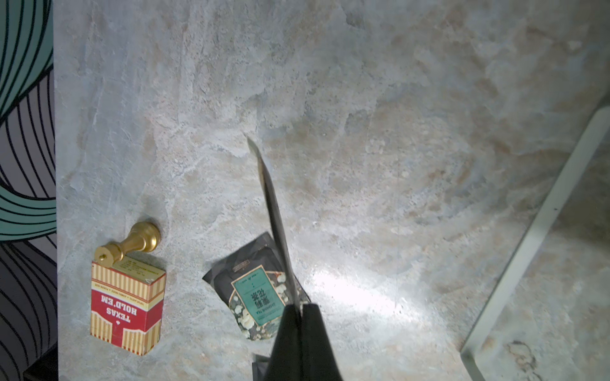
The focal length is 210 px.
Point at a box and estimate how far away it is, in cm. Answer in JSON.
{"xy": [128, 287], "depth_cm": 21.0}
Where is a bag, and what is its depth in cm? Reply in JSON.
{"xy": [246, 278], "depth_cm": 20.7}
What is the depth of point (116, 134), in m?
0.20
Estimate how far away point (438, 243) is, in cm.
17.5
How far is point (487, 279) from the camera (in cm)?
17.5
